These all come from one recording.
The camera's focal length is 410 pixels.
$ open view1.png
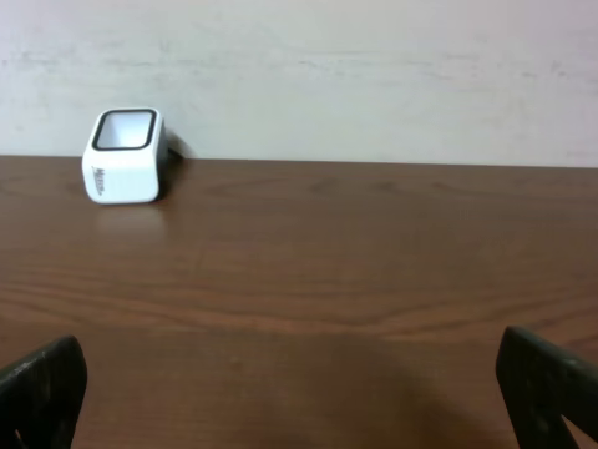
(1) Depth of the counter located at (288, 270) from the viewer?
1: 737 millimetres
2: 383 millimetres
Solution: 2
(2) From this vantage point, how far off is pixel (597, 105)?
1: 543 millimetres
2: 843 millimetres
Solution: 1
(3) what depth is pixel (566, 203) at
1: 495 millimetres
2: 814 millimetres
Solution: 1
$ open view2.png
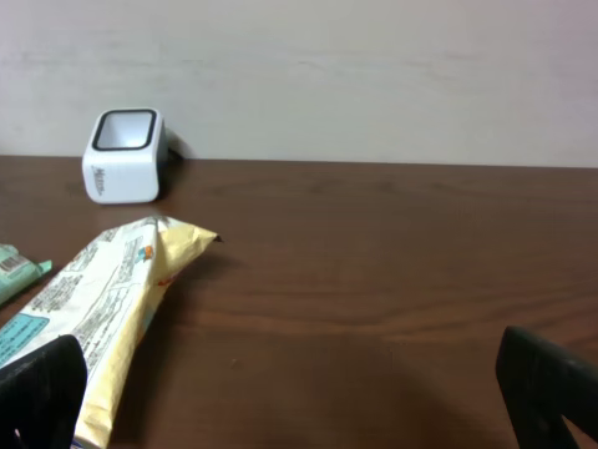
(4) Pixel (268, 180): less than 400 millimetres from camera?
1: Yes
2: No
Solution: 2
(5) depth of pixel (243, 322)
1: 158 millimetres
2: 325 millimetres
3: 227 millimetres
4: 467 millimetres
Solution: 2
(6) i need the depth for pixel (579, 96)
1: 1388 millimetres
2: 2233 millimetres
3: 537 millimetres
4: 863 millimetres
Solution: 3
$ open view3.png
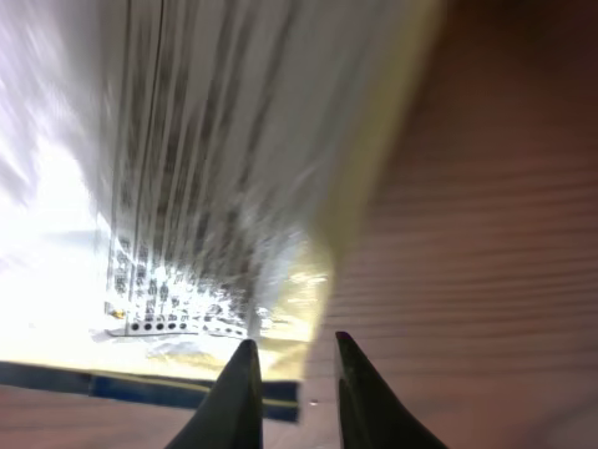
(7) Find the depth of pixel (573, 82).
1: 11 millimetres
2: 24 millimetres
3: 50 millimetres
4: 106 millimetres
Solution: 4
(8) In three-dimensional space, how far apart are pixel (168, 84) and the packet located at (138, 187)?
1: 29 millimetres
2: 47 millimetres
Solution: 1
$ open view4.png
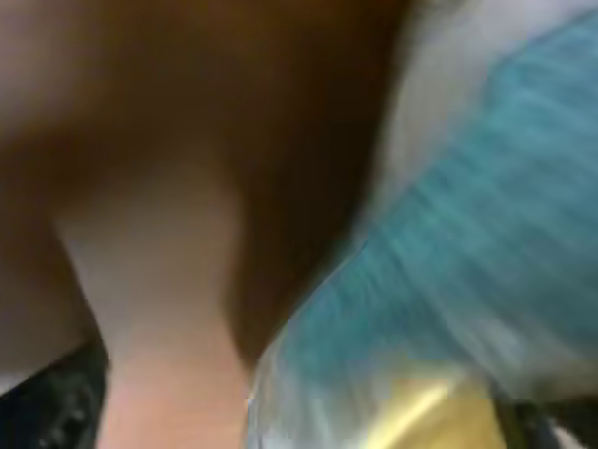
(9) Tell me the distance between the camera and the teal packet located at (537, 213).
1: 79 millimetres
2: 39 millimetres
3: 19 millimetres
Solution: 1
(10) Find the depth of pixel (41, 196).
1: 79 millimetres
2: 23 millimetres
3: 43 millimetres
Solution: 1
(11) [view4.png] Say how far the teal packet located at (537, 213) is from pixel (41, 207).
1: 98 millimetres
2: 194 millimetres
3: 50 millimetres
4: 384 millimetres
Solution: 1
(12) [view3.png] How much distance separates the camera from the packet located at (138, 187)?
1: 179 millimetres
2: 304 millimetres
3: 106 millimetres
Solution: 3
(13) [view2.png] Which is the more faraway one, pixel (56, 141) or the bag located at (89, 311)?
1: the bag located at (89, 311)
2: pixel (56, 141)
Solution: 2
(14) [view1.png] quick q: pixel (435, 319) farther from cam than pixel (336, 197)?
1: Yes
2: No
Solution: 2
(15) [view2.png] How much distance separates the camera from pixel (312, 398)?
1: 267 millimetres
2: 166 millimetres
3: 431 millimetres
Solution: 1
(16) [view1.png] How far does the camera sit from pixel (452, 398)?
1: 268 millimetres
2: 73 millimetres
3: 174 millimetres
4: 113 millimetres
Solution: 1
